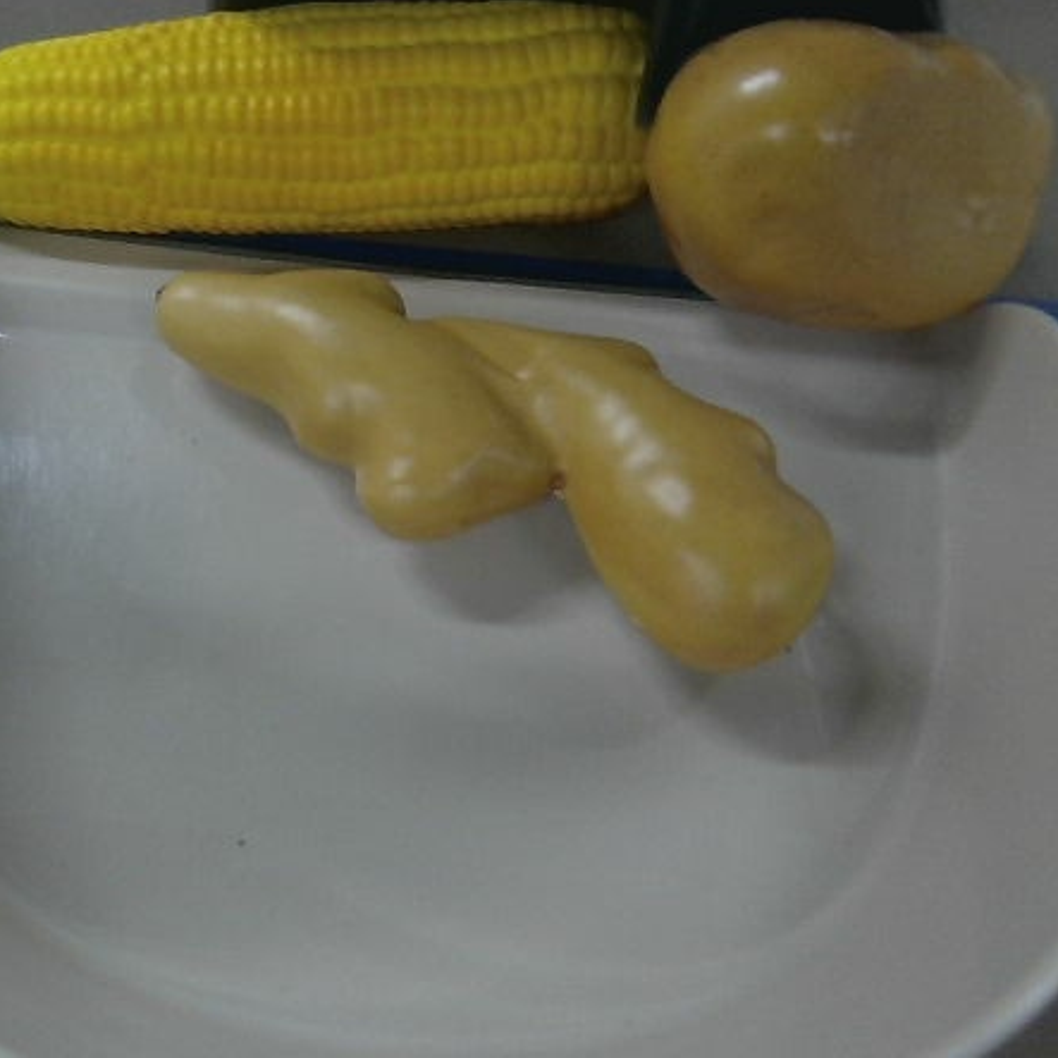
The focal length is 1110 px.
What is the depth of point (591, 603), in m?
0.213
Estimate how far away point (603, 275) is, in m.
0.256
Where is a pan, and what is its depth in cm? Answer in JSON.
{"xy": [330, 817], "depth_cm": 19.1}
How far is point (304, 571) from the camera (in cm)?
21.6
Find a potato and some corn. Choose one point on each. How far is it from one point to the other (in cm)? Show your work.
Potato: at (839, 161), depth ~ 19.2 cm
Corn: at (306, 115), depth ~ 22.5 cm
Gap in the image plane ~ 9.6 cm
Depth gap = 22.5 - 19.2 = 3.3 cm
Total distance = sqrt(gap in the image plane**2 + depth gap**2) = sqrt(9.6**2 + 3.3**2) = 10.2 cm
